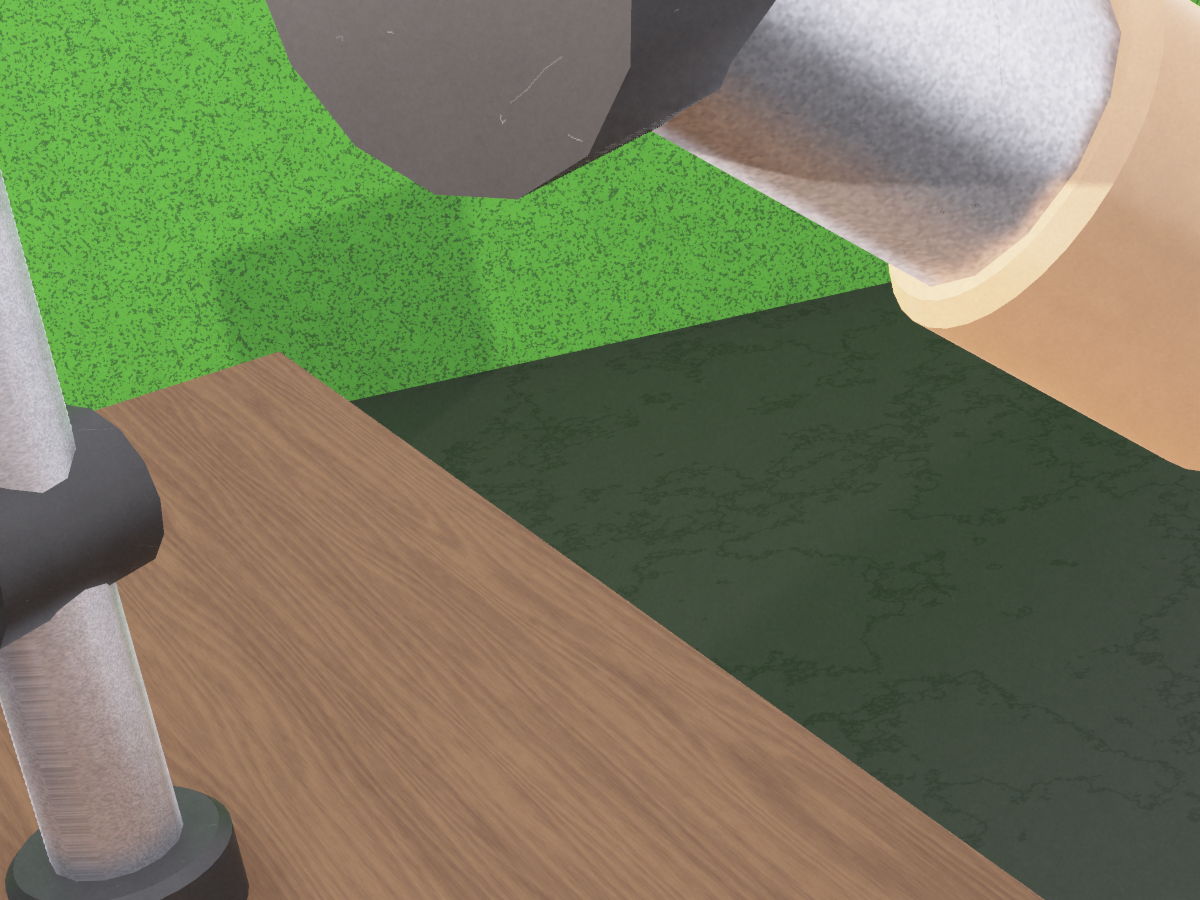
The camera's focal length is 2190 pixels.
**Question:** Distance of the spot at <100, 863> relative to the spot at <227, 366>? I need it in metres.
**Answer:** 2.75

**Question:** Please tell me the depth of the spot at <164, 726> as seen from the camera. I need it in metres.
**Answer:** 0.95

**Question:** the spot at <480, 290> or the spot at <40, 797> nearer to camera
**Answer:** spot at <40, 797>

